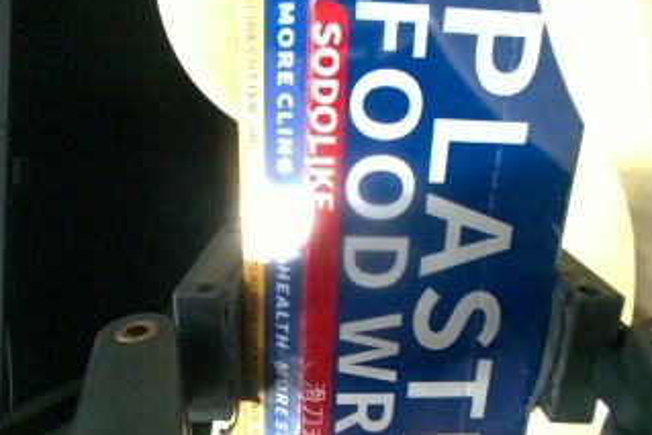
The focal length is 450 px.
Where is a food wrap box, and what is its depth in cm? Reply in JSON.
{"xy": [411, 121], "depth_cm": 6.9}
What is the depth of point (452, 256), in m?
0.08
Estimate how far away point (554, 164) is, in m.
0.07
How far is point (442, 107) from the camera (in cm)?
6.9
